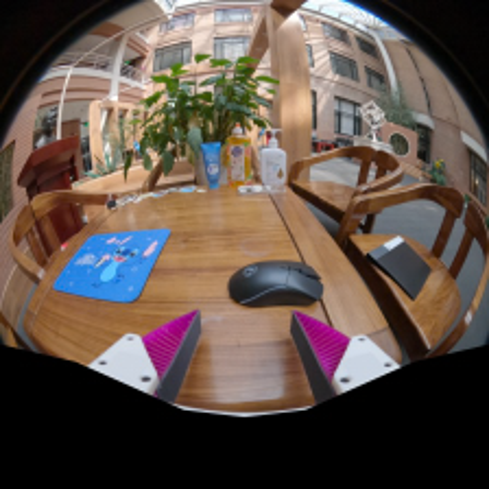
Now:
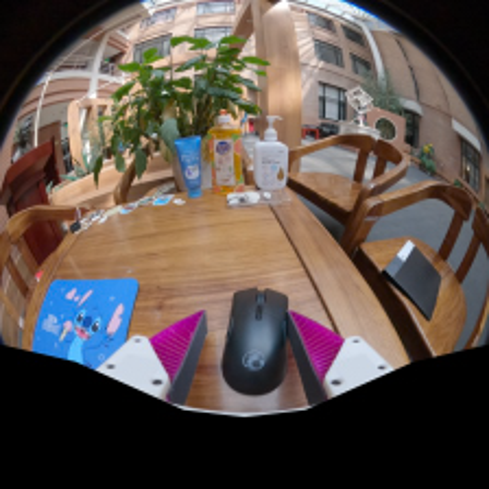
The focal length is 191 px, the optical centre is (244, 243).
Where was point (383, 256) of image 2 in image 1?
[369, 245]
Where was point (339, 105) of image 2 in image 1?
[354, 121]
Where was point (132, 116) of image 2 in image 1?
[160, 123]
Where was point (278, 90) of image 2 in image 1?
[290, 105]
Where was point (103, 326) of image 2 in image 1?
[139, 253]
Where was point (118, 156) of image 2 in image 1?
[146, 157]
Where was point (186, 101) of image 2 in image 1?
[208, 113]
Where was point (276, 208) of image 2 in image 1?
[273, 196]
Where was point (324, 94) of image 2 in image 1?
[339, 109]
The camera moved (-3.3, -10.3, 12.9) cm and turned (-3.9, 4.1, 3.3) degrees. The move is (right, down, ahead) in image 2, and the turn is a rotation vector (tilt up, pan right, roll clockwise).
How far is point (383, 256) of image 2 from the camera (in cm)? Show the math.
Match in image 1: (369, 245)
Lens distortion: too large to triangulate
Estimated depth ~ 50.8 cm
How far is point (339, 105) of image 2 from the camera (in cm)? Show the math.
Match in image 1: (354, 121)
Lens distortion: too large to triangulate
Estimated depth ~ 529.5 cm
